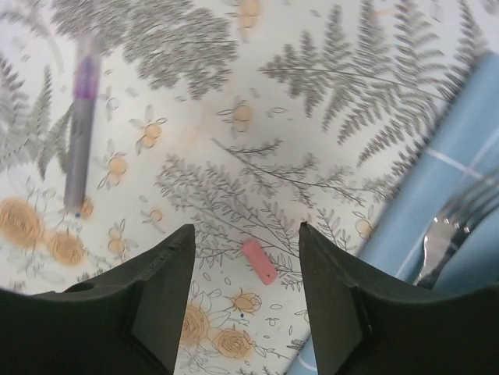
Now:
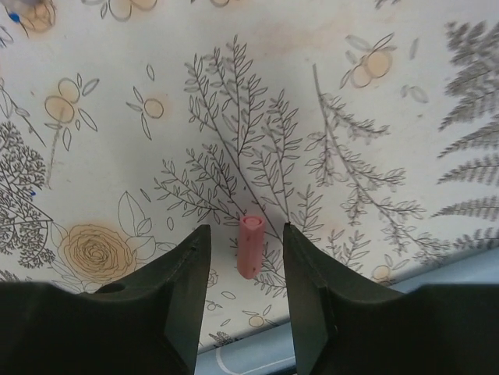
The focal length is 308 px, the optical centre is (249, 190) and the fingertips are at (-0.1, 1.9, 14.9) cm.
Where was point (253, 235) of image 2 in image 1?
[254, 253]
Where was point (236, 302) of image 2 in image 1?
[285, 309]
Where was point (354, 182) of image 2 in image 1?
[288, 181]
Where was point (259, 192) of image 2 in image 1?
[239, 224]
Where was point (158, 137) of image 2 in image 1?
[167, 229]
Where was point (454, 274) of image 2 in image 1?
[408, 193]
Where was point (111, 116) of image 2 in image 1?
[140, 233]
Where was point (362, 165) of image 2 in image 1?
[283, 168]
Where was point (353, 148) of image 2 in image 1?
[269, 162]
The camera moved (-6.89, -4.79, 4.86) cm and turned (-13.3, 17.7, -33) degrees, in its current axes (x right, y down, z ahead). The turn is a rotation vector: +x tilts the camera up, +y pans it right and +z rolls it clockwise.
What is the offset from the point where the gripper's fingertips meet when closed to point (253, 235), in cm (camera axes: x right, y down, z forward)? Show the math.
Match in image 1: (254, 253)
Lens distortion: small
With the camera's turn undone = (254, 253) rotated by (13.3, -17.7, 33) degrees = (145, 150)
Shift in x = 145 - 253 = -108 px
Pixels from centre = 145 - 249 = -104 px
Depth = (focal length * move right - pixels from centre * move ahead) / shift = (308 * (-6.89) - (-104) * 4.86) / (-108) = (-2122.12 - (-505.44)) / (-108) = -1616.68 / (-108) = 15.0 cm
Right of the camera = (x - centre x) * depth / focal length = (253 - 249) * 15.0 / 308 = 0.2 cm
Down from the camera = (y - centre y) * depth / focal length = (235 - 190) * 15.0 / 308 = 2.2 cm
Offset = (right, down, depth) - fingertips = (0.2, 2.2, 15.0) - (-0.1, 1.9, 14.9) = (0.3, 0.3, 0.1) cm
If I closed now, would that point be between the fingertips? yes
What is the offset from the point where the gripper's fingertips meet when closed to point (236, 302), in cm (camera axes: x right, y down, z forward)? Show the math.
Match in image 1: (285, 309)
Lens distortion: small
With the camera's turn undone = (285, 309) rotated by (13.3, -17.7, 33) degrees = (144, 212)
Shift in x = 144 - 236 = -92 px
Pixels from centre = 144 - 249 = -105 px
Depth = (focal length * move right - pixels from centre * move ahead) / shift = (308 * (-6.89) - (-105) * 4.86) / (-92) = (-2122.12 - (-510.3)) / (-92) = -1611.82 / (-92) = 17.5 cm
Right of the camera = (x - centre x) * depth / focal length = (236 - 249) * 17.5 / 308 = -0.7 cm
Down from the camera = (y - centre y) * depth / focal length = (302 - 190) * 17.5 / 308 = 6.4 cm
Offset = (right, down, depth) - fingertips = (-0.7, 6.4, 17.5) - (-0.1, 1.9, 14.9) = (-0.6, 4.5, 2.6) cm
If I closed now, would that point be between the fingertips? no
